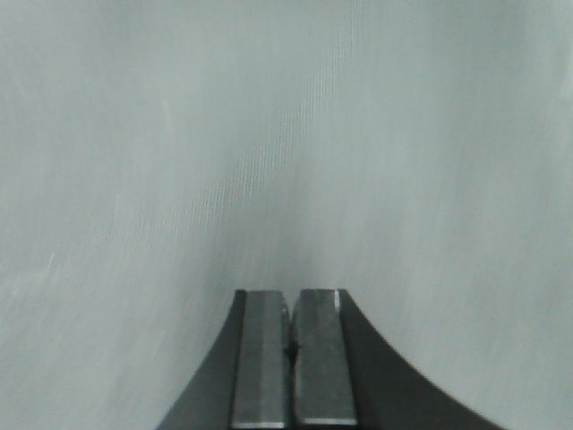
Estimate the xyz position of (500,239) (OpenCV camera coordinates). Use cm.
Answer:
(14.7, 2.7, 30.7)

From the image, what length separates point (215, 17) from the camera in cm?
38.4

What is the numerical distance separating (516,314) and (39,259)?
0.311 meters

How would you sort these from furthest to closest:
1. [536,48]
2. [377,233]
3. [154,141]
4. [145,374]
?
1. [536,48]
2. [154,141]
3. [377,233]
4. [145,374]

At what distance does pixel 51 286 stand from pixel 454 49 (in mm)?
356

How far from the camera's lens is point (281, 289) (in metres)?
0.287

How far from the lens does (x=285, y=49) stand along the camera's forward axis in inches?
14.65

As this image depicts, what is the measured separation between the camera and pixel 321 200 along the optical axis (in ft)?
1.028

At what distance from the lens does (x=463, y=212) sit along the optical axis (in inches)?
12.36

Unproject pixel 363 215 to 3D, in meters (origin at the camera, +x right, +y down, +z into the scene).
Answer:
(0.054, 0.011, 0.310)

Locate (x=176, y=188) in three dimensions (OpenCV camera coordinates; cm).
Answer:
(-7.8, -0.8, 31.6)

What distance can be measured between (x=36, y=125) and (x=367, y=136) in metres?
0.249

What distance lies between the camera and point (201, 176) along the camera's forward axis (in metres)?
0.320

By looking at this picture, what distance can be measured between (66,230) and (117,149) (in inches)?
2.70

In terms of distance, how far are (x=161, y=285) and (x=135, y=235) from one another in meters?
0.040

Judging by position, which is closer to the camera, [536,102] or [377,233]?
[377,233]

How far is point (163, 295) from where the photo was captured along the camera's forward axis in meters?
0.285

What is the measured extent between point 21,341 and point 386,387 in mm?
273

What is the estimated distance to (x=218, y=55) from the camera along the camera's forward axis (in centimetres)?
36.8

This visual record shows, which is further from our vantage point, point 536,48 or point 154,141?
point 536,48

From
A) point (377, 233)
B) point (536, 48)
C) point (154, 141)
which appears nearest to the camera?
point (377, 233)

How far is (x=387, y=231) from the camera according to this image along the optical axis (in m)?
0.305
